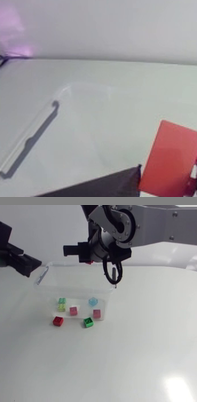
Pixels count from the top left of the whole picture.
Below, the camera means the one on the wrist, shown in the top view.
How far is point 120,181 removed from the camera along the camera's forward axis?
0.282 ft

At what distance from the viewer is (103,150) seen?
1.240 ft

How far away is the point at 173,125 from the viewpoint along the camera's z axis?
0.362 feet

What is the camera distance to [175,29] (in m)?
0.560

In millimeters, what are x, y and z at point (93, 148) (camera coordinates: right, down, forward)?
(-9, 73, 385)

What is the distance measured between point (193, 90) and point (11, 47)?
615mm

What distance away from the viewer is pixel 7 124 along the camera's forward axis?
613 mm

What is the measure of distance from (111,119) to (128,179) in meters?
0.239

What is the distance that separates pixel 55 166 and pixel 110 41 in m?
0.418

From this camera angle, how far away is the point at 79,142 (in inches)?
14.34

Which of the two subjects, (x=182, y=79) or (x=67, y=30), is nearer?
(x=182, y=79)

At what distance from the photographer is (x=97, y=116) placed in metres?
0.338

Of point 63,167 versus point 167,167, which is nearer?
point 167,167

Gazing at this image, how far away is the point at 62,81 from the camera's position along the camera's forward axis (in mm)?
678

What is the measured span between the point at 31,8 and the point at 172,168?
2.285 ft

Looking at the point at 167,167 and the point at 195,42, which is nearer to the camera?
the point at 167,167

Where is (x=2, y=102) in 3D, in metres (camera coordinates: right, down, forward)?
(-0.268, 0.009, 0.691)
